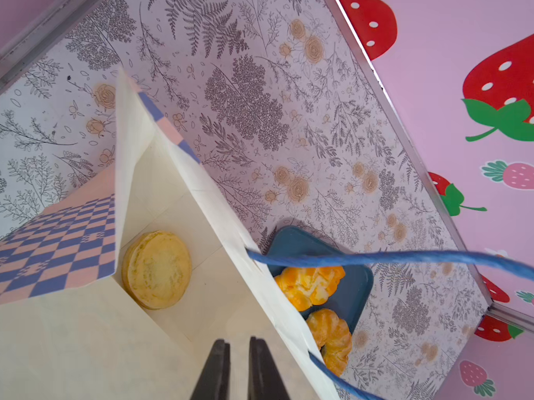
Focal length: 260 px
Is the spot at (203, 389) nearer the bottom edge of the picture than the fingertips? yes
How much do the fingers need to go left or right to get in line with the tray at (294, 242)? 9 cm right
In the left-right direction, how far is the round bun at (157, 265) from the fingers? 11 cm left
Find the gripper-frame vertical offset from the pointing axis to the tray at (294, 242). 18 cm down
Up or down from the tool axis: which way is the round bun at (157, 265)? down
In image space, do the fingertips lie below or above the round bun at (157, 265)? below
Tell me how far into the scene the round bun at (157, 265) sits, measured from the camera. approx. 32 cm
